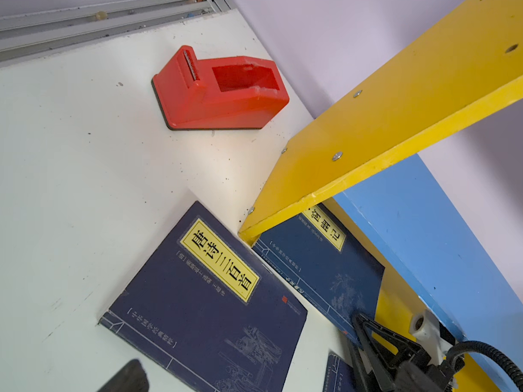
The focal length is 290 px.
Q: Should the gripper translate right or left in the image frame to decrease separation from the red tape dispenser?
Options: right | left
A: left
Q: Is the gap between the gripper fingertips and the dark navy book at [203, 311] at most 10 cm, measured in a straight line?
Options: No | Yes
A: No
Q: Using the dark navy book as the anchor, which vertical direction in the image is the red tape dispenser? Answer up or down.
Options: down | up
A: up
